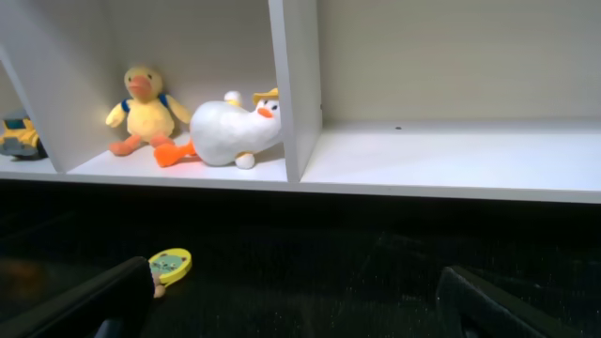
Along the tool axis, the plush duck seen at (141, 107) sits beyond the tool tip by 13.7 inches.
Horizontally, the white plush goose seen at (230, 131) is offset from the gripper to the left.
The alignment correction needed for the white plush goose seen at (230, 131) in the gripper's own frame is 3.1 inches left and 1.8 inches down.
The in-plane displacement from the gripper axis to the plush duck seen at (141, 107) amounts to 9.1 inches left and 2.0 inches down.
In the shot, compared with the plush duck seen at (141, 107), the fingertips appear lower.
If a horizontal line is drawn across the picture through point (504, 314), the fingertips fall above it.
